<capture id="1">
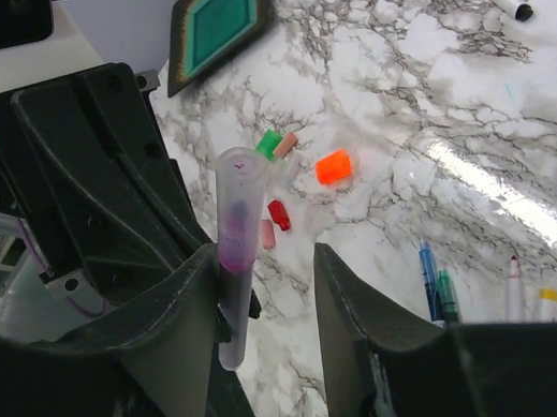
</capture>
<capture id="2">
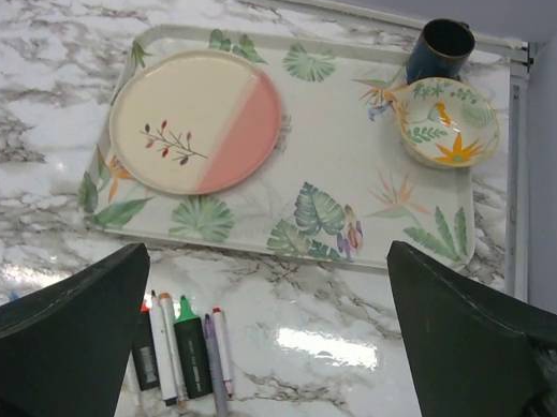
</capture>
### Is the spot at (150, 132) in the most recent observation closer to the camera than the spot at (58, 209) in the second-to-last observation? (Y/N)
N

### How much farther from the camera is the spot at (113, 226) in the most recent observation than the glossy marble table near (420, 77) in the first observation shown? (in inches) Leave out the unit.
4

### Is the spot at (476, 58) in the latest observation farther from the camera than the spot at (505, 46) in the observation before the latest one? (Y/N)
Y

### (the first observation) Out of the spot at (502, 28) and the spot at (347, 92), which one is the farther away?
spot at (347, 92)

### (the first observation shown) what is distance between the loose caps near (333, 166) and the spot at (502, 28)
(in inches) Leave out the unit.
7

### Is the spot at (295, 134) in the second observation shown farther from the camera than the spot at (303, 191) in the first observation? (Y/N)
Y

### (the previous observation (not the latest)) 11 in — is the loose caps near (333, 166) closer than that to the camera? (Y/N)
N

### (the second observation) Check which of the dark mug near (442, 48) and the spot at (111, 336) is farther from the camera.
dark mug near (442, 48)

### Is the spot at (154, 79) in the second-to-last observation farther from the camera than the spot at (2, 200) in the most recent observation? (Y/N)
N

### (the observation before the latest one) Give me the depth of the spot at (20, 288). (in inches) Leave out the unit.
35

